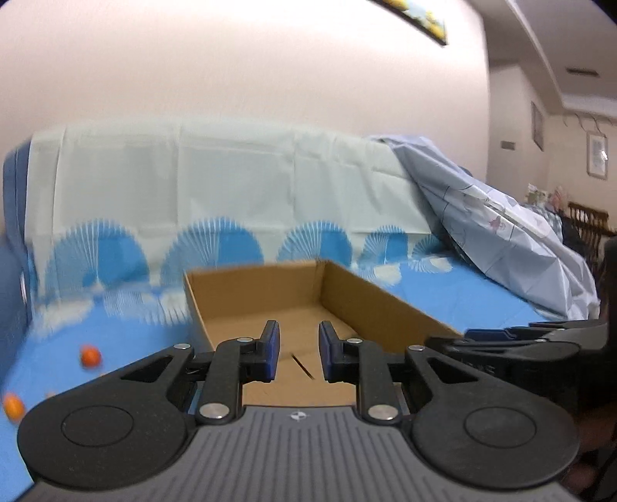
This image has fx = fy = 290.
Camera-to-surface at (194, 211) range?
~65.9 cm
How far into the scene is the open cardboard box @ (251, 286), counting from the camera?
~52.5 cm
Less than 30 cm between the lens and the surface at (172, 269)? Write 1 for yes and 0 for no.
0
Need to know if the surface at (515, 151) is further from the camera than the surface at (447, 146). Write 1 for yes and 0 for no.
1
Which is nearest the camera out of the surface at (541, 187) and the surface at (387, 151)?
The surface at (387, 151)
